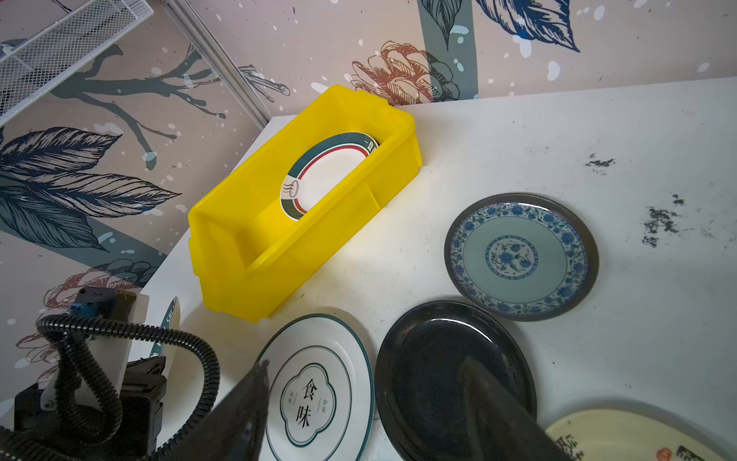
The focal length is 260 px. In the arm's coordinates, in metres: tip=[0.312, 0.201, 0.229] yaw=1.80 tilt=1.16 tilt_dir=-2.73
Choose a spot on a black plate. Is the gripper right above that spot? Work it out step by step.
Black plate: at (443, 332)
Spot straight below the gripper: (453, 419)
Gap right in the image ≈ 0.006 m (as if seen from straight overhead; perspective puts the point's pixel left of the landing spot)
Gap up in the image ≈ 0.074 m
Image right, in the arm's axes = (cos(yaw), sin(yaw)) = (cos(1.80), sin(1.80)) = (-0.227, 0.974)
Image up, in the arm's axes = (-sin(yaw), cos(yaw)) = (-0.974, -0.227)
Move = gap right × image right + gap up × image up = 0.006 × (-0.227, 0.974) + 0.074 × (-0.974, -0.227) = (-0.073, -0.011) m
New position = tip + move = (0.312, 0.201) + (-0.073, -0.011) = (0.239, 0.190) m
Length of the move = √((-0.073)² + (-0.011)²) = 0.074 m
Lined up (within 0.02 m)? 0.074 ≥ 0.02, so no
